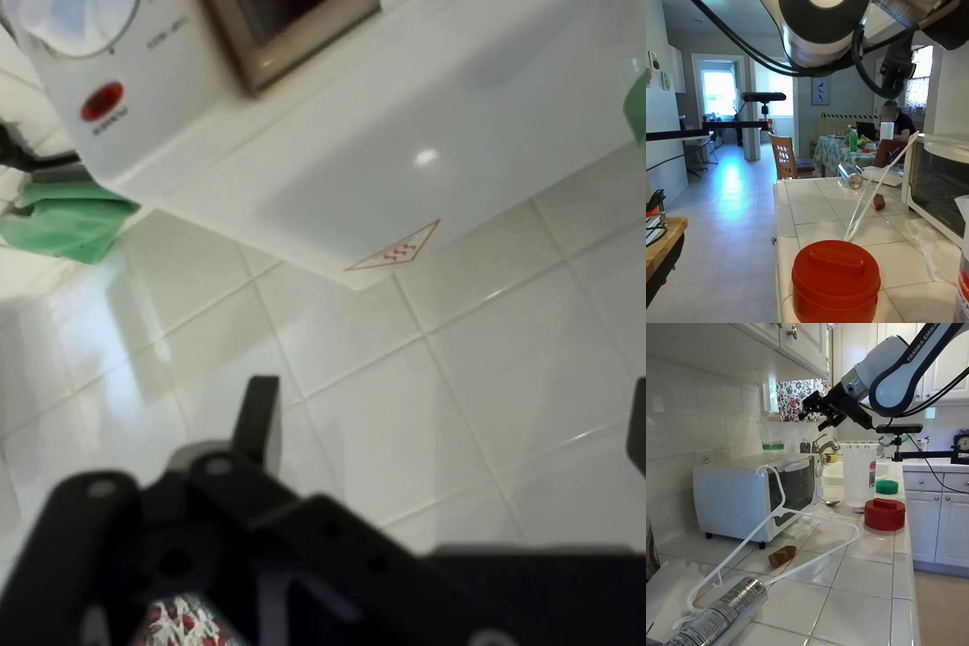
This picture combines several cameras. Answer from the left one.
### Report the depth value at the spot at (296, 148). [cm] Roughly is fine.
That's 23 cm.

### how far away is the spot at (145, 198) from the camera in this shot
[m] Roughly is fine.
0.22 m from the camera.

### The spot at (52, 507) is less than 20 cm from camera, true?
yes

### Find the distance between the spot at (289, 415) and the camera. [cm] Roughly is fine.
53 cm from the camera.

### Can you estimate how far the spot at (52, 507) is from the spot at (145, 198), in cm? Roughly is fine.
Roughly 14 cm.

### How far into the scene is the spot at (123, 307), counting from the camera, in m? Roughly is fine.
The spot at (123, 307) sits about 0.62 m away.

